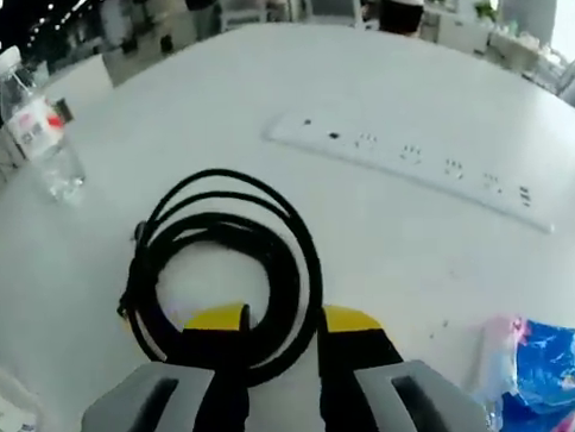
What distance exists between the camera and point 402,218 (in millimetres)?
156

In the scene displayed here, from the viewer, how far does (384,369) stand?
64 mm

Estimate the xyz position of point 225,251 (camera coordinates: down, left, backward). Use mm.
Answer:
(22, 38, -150)

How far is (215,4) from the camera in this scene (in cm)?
208.8

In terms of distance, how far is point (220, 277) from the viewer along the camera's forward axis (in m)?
0.140

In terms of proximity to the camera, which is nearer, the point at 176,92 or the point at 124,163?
the point at 124,163

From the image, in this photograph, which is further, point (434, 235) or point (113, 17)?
point (113, 17)

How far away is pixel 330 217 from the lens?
0.531 feet

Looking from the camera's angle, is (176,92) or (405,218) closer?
(405,218)

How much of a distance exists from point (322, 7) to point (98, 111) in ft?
5.952

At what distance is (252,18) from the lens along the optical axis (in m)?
1.999

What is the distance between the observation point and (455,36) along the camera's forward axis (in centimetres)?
158.2

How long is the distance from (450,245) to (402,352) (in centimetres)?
7.7

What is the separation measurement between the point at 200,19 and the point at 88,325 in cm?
347.1

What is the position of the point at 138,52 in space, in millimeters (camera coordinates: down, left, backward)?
(-2813, 2627, -3167)

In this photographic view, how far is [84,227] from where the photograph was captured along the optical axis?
169 millimetres

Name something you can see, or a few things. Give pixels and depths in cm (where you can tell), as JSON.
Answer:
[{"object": "power strip", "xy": [406, 166], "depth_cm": 18.6}, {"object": "black cable coil", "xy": [218, 273]}]

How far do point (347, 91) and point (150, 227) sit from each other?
260 millimetres
